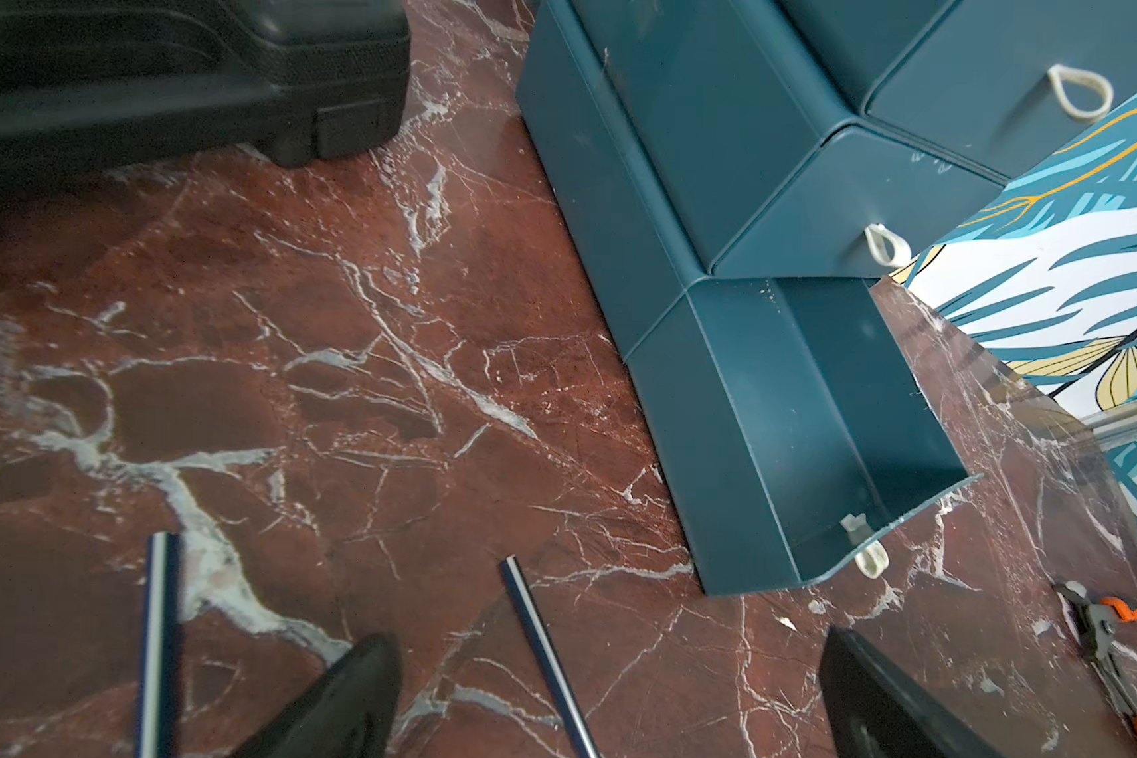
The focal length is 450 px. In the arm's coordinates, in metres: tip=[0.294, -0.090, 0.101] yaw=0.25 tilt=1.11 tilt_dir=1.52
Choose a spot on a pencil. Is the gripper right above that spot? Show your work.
Pencil: pixel (552, 662)
Spot straight below the gripper: (481, 668)
Offset right in the picture ≈ 0.024 m
Offset up in the picture ≈ 0.002 m
Picture right, in the arm's axes = (cos(yaw), sin(yaw)) = (cos(0.25), sin(0.25)) = (0.969, 0.247)
Picture up, in the arm's axes = (-sin(yaw), cos(yaw)) = (-0.247, 0.969)
Move = offset right × picture right + offset up × picture up = 0.024 × (0.969, 0.247) + 0.002 × (-0.247, 0.969) = (0.023, 0.008) m
Goal = tip + move = (0.294, -0.090) + (0.023, 0.008) = (0.317, -0.082) m
Length of the move = √(0.023² + 0.008²) = 0.024 m
Lined up (within 0.02 m)? 0.024 ≥ 0.02, so no
